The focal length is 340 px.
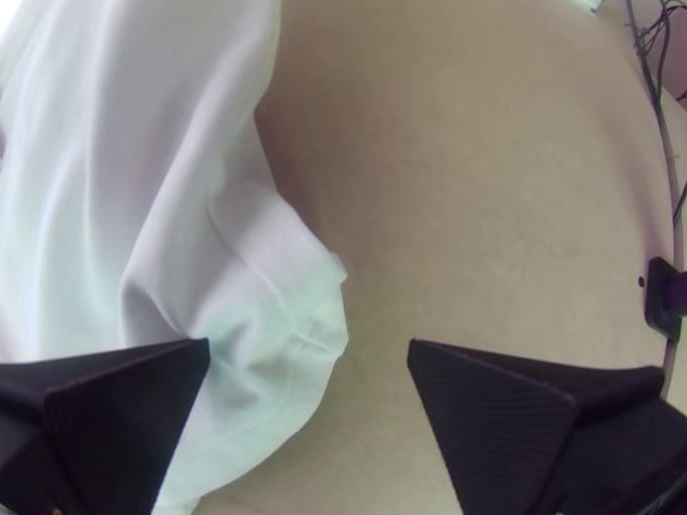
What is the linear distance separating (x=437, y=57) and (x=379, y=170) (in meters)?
0.092

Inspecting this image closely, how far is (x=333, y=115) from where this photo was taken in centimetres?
16.2

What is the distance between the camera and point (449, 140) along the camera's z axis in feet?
0.534

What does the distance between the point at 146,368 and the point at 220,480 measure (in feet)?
0.252

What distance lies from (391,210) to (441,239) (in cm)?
2.6

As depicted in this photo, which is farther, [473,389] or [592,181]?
[592,181]

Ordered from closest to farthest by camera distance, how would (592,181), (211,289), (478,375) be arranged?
(478,375), (211,289), (592,181)

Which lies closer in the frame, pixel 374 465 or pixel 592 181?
pixel 374 465

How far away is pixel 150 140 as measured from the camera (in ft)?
0.341

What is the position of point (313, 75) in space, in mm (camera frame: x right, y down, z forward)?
(-14, -99, 168)

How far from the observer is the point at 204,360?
0.096m

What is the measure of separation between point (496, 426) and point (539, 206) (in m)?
0.132

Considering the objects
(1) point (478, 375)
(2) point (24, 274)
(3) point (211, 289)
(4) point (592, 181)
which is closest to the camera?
(1) point (478, 375)

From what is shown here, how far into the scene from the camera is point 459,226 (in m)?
0.153

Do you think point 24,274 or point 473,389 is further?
point 24,274

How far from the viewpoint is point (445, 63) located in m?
0.176

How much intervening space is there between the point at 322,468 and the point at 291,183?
4.99 inches

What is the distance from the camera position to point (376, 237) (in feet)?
0.489

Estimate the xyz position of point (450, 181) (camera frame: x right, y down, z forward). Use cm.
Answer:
(5.2, -3.6, 15.7)

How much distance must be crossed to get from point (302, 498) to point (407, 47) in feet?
0.800

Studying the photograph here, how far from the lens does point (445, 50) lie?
179 mm

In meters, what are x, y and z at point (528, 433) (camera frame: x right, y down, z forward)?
(0.037, 0.034, 0.054)

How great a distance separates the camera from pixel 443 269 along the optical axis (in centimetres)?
14.8
